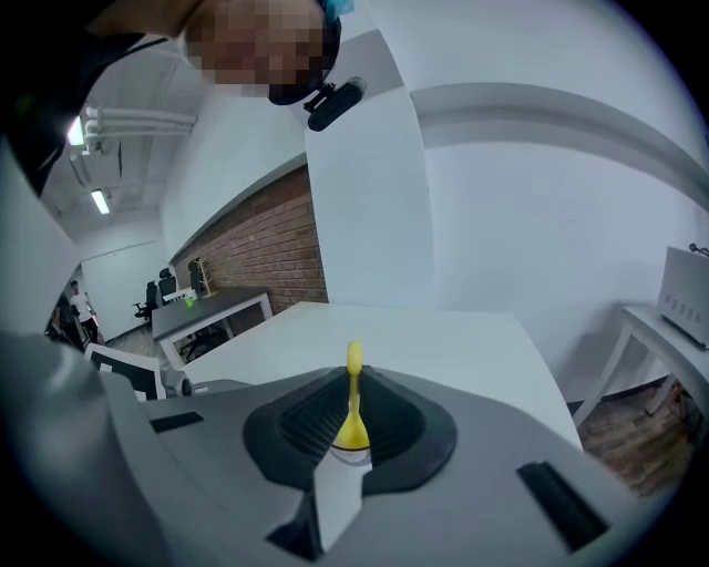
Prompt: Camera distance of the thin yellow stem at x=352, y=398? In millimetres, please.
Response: around 89 millimetres

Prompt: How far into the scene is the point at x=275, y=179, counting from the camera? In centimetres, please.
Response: around 78.0 centimetres

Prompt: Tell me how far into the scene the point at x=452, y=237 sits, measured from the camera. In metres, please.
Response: around 0.544 metres

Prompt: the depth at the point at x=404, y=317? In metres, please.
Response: around 0.471 metres

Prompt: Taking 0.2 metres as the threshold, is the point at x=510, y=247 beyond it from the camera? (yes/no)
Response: yes

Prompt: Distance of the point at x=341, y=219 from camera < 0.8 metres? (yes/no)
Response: yes

